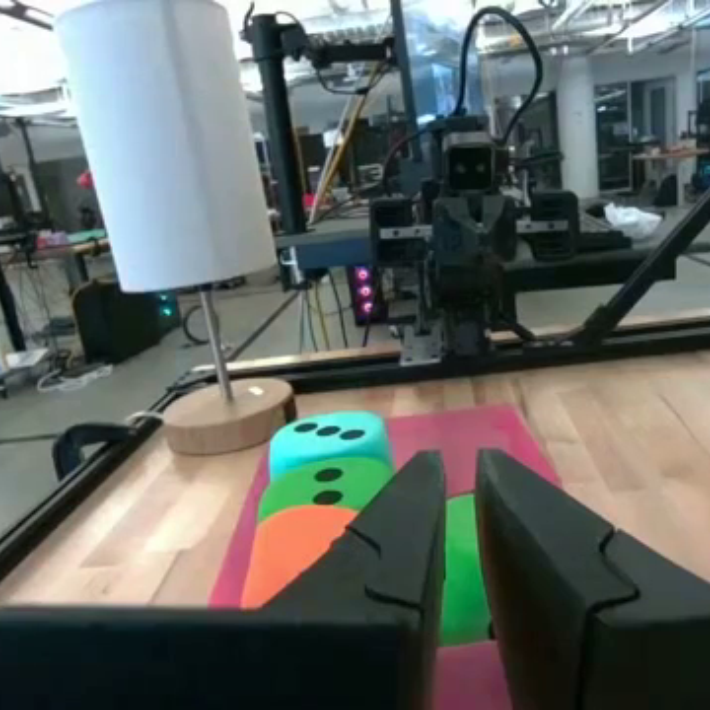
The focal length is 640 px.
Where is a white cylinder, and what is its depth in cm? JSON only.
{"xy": [166, 144], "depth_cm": 55.2}
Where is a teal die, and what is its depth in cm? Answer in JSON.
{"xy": [328, 444], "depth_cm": 40.5}
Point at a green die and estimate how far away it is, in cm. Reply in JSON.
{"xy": [314, 492], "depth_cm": 32.9}
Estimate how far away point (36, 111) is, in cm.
480.9
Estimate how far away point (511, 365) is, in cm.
76.1
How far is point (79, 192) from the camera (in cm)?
500.8
